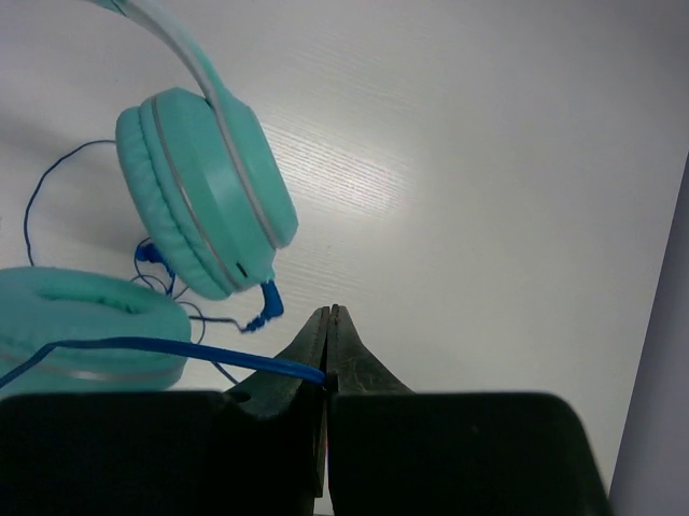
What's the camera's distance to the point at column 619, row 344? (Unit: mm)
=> Approx. 496 millimetres
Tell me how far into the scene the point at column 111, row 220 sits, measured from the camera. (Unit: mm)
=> Approx. 327 millimetres
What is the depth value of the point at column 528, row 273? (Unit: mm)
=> Approx. 452 millimetres
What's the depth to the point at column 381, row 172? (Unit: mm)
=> Approx. 396 millimetres
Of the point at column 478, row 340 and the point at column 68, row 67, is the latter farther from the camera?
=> No
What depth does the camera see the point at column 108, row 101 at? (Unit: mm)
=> Approx. 323 millimetres
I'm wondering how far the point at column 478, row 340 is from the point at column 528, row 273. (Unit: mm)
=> Approx. 91 millimetres
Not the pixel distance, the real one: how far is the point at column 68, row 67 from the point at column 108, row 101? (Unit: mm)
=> Approx. 35 millimetres
